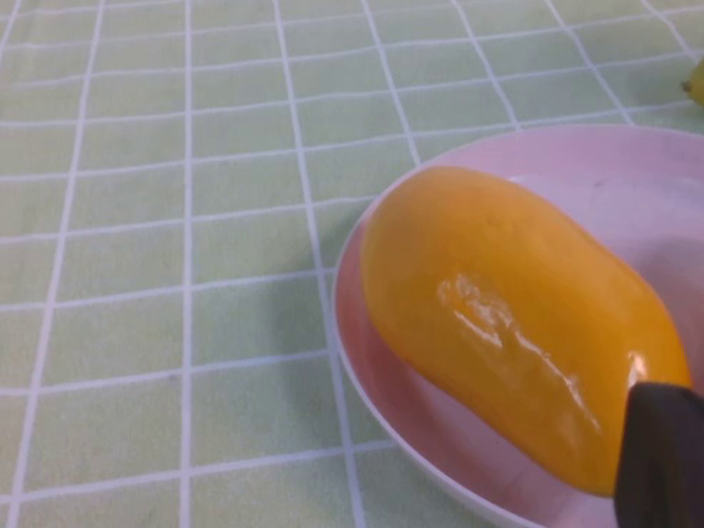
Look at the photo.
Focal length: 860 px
- how about the spot at [211, 170], is it farther than 15 cm from the camera
Answer yes or no.
- yes
- Distance of the spot at [605, 118] relative to the yellow-orange fruit near [524, 324]? (in cm) Use a full sentence.
- The estimated distance from the spot at [605, 118] to the yellow-orange fruit near [524, 324] is 18.8 cm.
- Tell me if the yellow-orange fruit near [524, 324] is nearer to the camera than 9 cm. Answer yes or no.
- no
- Is it the spot at [605, 118] or the spot at [343, 324] that's closer to the camera? Use a full sentence.
- Comparing how far the spot at [605, 118] and the spot at [343, 324] are from the camera, the nearer is the spot at [343, 324].
- Which sits further from the lens, the pink plate near [624, 180] or the spot at [618, 46]? Use a full sentence.
- Of the pair the spot at [618, 46] and the pink plate near [624, 180], the one farther out is the spot at [618, 46].
